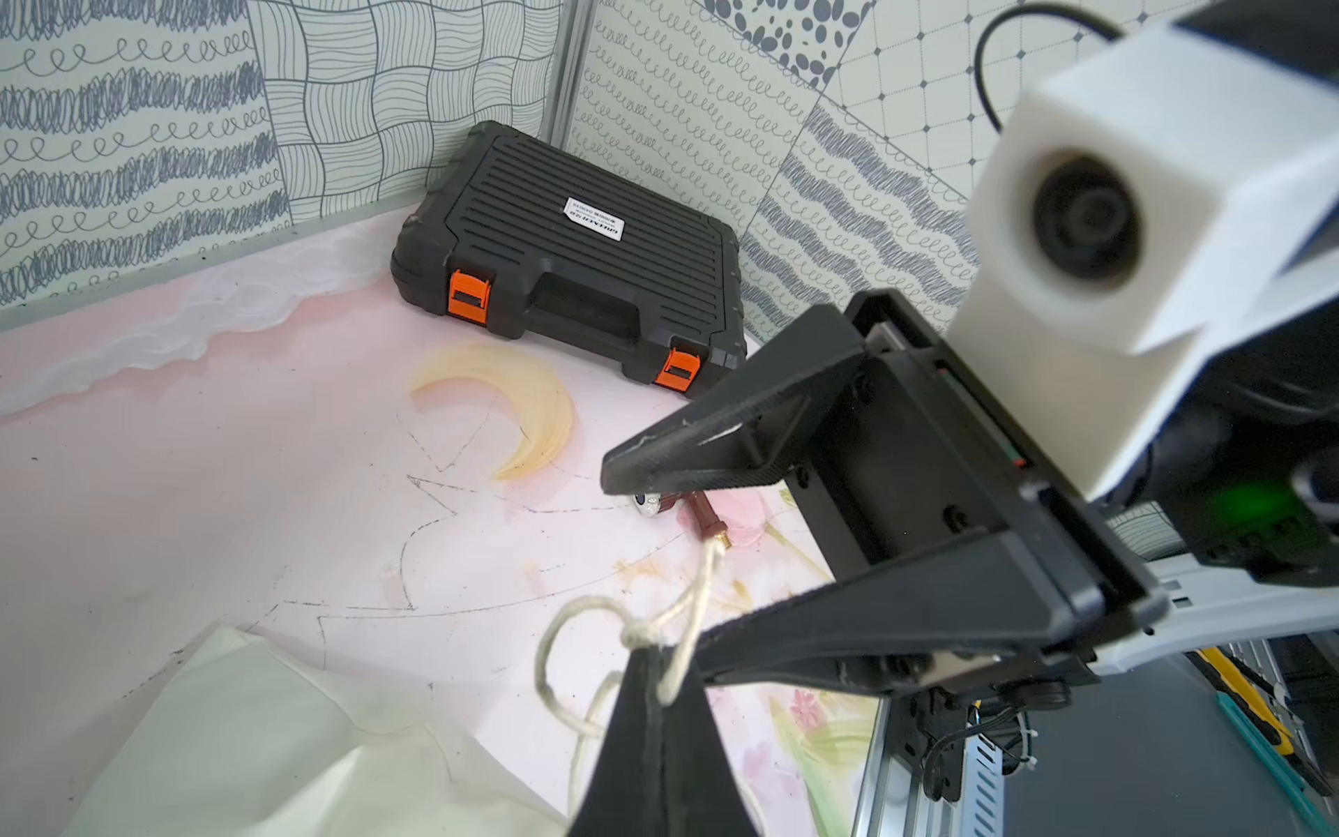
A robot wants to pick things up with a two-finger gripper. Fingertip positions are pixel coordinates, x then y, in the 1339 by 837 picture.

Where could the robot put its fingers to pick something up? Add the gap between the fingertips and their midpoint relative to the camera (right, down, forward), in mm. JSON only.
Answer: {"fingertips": [[219, 615], [236, 686]], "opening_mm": 44, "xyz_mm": [-267, 140, 289]}

